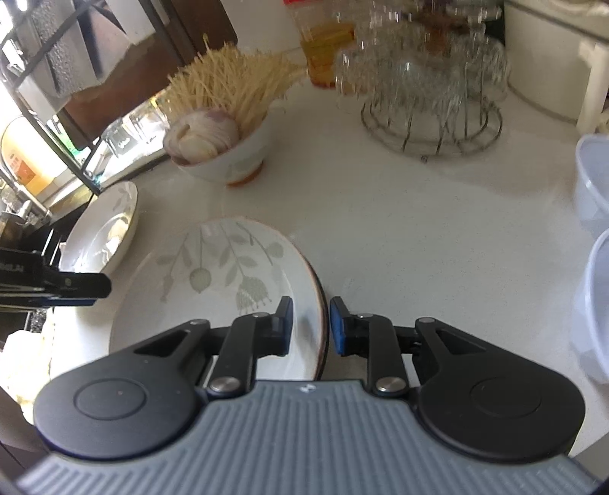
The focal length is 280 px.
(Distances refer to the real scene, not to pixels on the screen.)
Between the spot at [495, 306] and the spot at [179, 274], the distance is 232 mm.
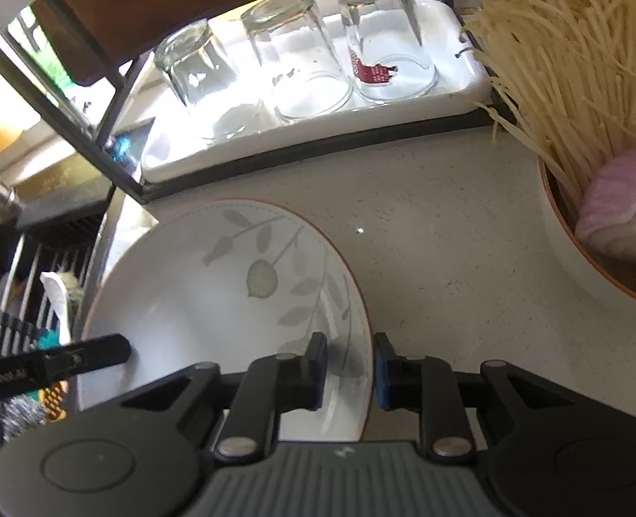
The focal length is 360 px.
Between the spot at [169, 347] and the spot at [401, 313], the distance is 130 mm.
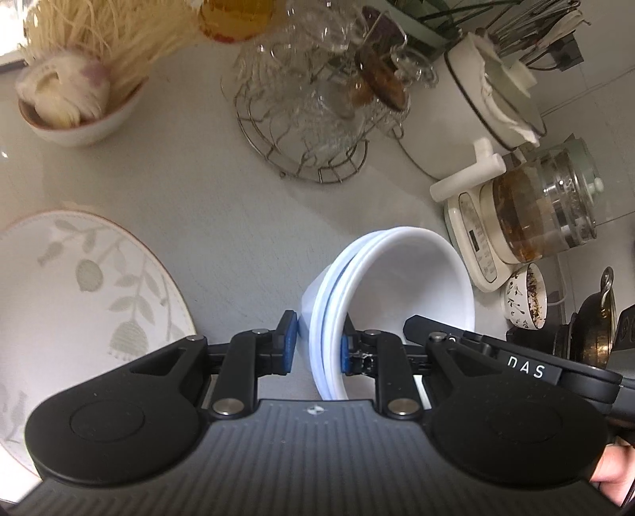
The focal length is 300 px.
Between the spot at [143, 380] and the spot at [382, 13], the distance is 371 mm.
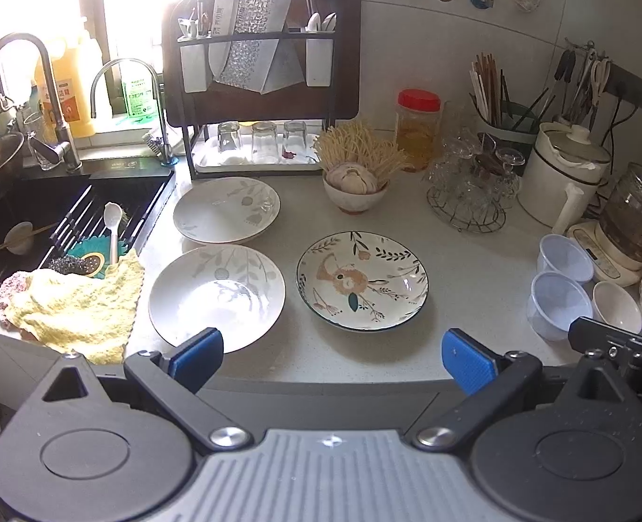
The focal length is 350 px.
Between the spot at [365, 282] and the spot at [318, 390], the distance is 171 mm.
